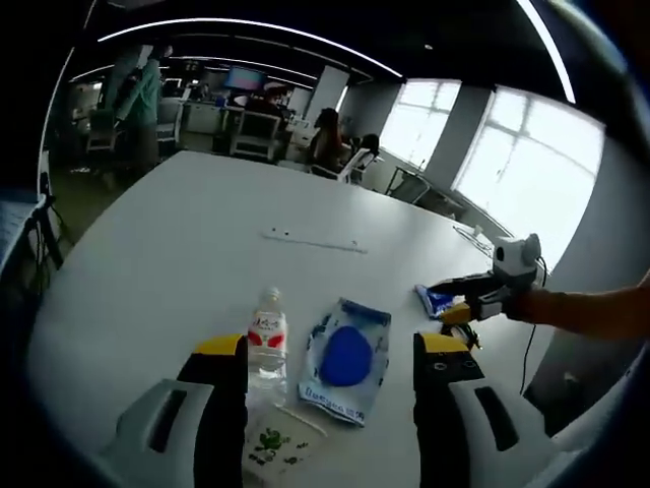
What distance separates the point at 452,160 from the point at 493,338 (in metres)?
2.812

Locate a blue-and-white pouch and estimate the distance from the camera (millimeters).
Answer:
(347, 358), 286 millimeters

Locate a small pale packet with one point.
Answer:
(274, 442)

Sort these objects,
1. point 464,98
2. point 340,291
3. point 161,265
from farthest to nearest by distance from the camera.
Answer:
point 464,98 → point 340,291 → point 161,265

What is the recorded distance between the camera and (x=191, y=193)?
0.517 m

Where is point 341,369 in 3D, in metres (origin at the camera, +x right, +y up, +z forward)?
(0.015, -0.182, 0.267)

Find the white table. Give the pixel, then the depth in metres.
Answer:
[184,255], 0.338 metres

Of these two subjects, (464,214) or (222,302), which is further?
(464,214)

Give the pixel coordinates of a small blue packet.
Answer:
(434, 298)

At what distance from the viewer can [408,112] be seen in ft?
11.480

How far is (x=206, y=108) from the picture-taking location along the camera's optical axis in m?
3.761

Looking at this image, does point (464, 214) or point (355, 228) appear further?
point (464, 214)

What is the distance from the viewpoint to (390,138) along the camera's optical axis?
399.0cm

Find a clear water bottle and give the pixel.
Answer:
[268,341]

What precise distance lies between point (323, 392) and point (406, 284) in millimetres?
377

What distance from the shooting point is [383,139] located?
13.852ft

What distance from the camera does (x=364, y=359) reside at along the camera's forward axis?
29.3 cm

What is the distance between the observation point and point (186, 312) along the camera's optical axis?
0.830ft

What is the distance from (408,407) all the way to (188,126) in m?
6.001

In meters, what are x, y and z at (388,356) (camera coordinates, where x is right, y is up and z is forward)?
(0.099, -0.196, 0.322)

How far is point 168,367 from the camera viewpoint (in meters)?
0.175

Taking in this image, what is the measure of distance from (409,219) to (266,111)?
2079 mm

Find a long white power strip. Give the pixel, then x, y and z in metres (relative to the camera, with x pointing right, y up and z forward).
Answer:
[313, 241], at (-0.045, 0.002, 0.539)
